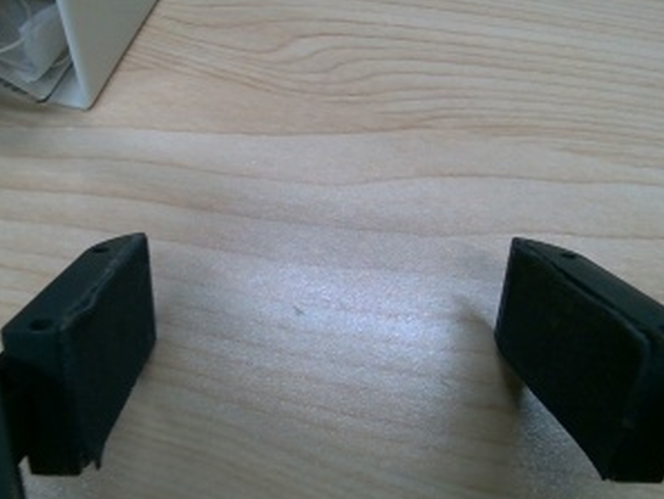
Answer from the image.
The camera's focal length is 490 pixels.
Estimate the camera's range to point [622, 370].

6.8 cm

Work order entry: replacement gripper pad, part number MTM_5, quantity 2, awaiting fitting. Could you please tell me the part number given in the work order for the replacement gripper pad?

MTM_5

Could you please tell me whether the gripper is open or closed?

Open

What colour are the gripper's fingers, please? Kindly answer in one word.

Black

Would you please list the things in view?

Two gripper fingers, a wooden surface, and a container with clear plastic items

the depth at the organizer located at [90, 32]?

11.7 cm

Which is nearest the camera out of point [186, 36] and point [144, 262]?

Point [144, 262]

